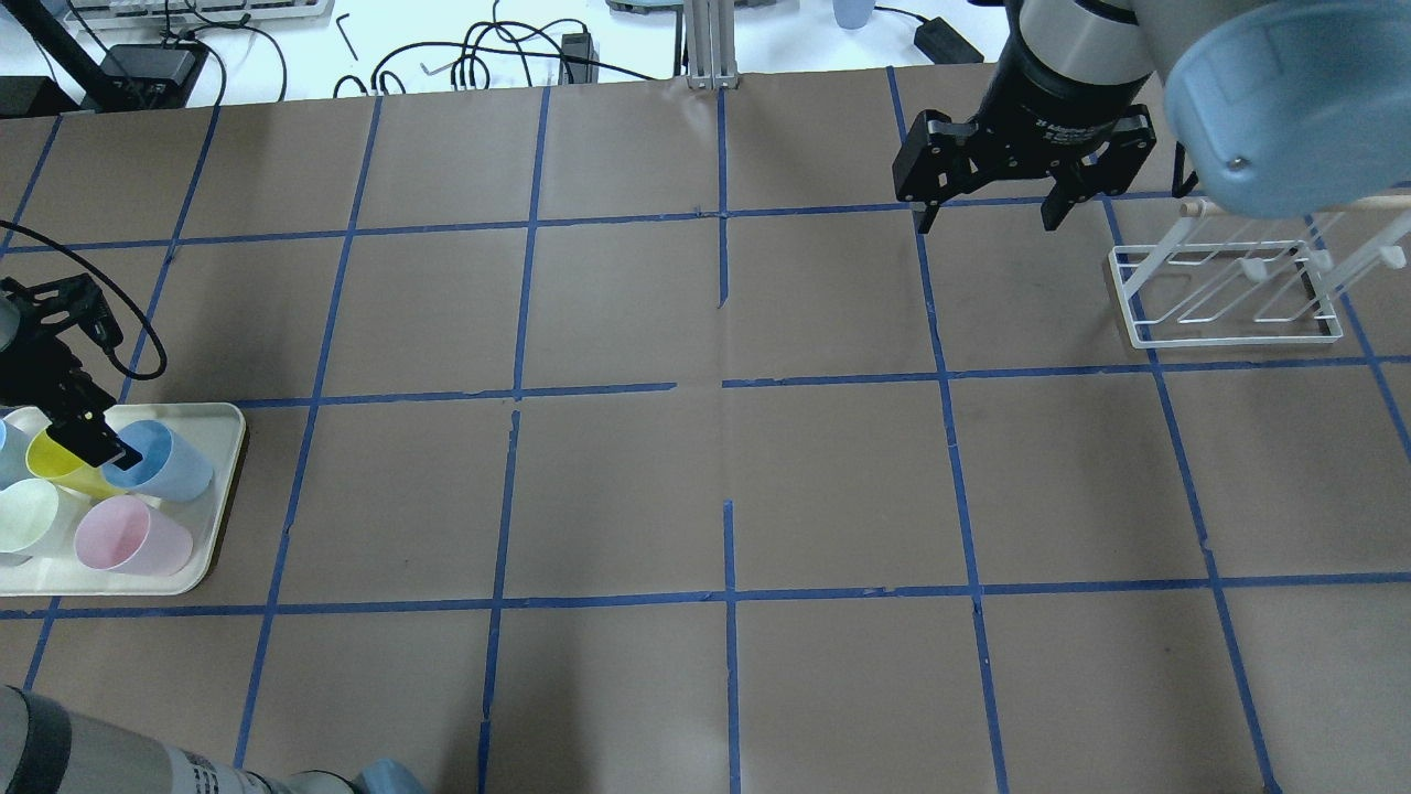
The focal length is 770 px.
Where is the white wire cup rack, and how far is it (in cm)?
(1239, 289), 88.0 cm
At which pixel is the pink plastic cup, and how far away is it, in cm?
(122, 534), 80.5 cm
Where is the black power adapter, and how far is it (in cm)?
(935, 38), 117.0 cm
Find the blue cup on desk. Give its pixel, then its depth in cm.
(848, 13), 119.5 cm
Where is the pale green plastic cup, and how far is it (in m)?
(28, 506), 0.805 m
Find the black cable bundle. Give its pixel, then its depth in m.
(476, 47), 1.187 m
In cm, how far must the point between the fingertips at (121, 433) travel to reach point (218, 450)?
9.3
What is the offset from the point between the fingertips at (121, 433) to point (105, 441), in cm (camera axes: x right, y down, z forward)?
4.9, 0.3, -8.4
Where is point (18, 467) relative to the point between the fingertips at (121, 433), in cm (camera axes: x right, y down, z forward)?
-11.3, 3.5, 0.5
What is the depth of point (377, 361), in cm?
92.3
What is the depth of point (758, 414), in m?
0.866
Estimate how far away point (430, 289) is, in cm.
95.9
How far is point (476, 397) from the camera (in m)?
0.898
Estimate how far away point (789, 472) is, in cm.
83.5
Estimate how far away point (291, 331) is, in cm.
94.6
